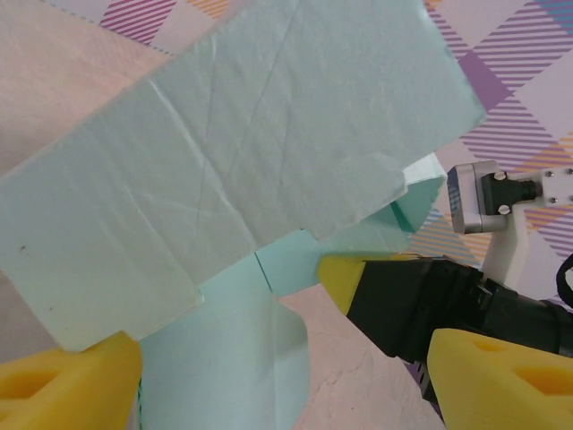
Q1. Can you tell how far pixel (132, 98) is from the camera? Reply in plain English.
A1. 64 mm, roughly.

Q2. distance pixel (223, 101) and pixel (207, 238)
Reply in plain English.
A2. They're about 27 mm apart.

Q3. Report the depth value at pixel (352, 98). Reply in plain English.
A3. Roughly 67 mm from the viewpoint.

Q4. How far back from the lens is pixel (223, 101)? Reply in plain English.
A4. Depth: 65 mm.

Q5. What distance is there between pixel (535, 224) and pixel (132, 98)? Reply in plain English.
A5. It's about 575 mm.

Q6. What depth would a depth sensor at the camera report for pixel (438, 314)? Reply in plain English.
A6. 194 mm or so.

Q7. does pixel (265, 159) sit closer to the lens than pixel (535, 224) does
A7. yep

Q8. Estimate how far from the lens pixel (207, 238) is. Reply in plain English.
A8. It's about 72 mm away.

